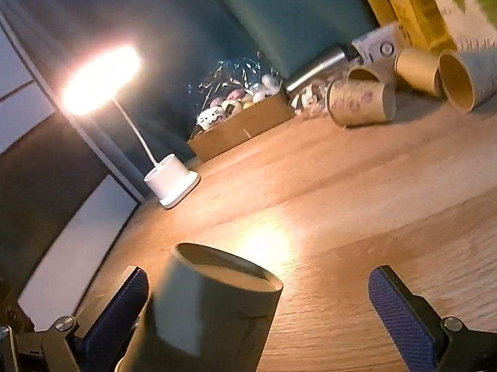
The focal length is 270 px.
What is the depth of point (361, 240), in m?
0.224
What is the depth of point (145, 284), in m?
0.106
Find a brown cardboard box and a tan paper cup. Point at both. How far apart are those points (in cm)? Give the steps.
Brown cardboard box: pixel (270, 112), depth ≈ 54.3 cm
Tan paper cup: pixel (196, 346), depth ≈ 8.7 cm
Gap in the image plane ≈ 22.9 cm
Depth gap = 54.3 − 8.7 = 45.6 cm
Distance = √(gap in the image plane² + depth gap²) = √(22.9² + 45.6²) = 51.0 cm
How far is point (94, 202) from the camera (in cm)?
60.2
